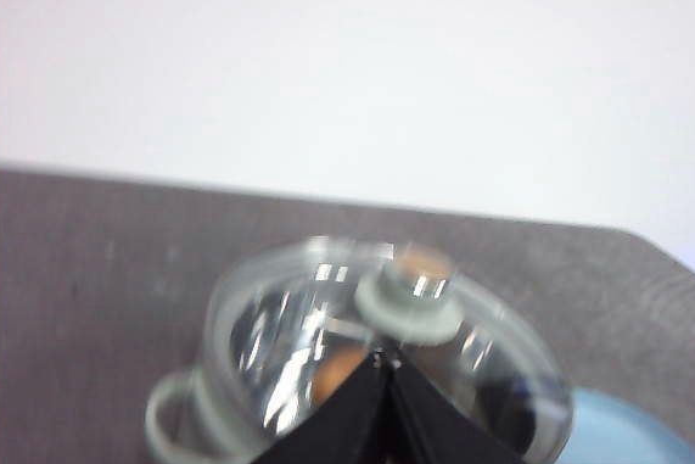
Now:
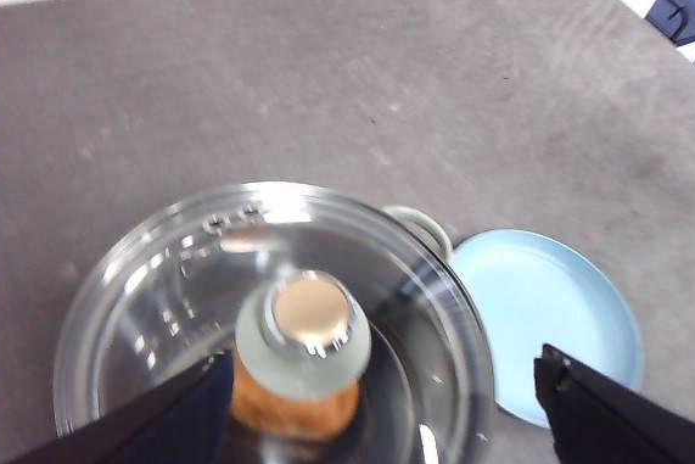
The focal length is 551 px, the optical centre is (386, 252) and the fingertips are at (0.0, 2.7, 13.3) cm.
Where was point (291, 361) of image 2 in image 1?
[400, 302]
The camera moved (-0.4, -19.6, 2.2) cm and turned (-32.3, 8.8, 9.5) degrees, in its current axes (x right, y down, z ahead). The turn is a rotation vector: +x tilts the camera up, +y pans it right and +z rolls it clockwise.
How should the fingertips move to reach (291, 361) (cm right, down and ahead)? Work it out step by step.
In image 1: (400, 302)
Lens distortion: small
With the camera's turn undone = (400, 302) rotated by (32.3, -8.8, -9.5) degrees = (290, -26)
Disparity in y = -26 - 361 = -387 px
Pixels from centre = -26 - 252 = -278 px
Depth = (focal length * move down - pixels from centre * move ahead) / disparity = (551 * (-19.6) - (-278) * 2.2) / (-387) = (-10799.6 - (-611.6)) / (-387) = -10188 / (-387) = 26.3 cm
Right of the camera = (x - centre x) * depth / focal length = (291 - 386) * 26.3 / 551 = -4.5 cm
Down from the camera = (y - centre y) * depth / focal length = (361 - 252) * 26.3 / 551 = 5.2 cm
From the fingertips = (right, down, depth) - fingertips = (-4.5, 5.2, 26.3) - (0.0, 2.7, 13.3) = (-4.5, 2.5, 13.0) cm
Between the fingers? no
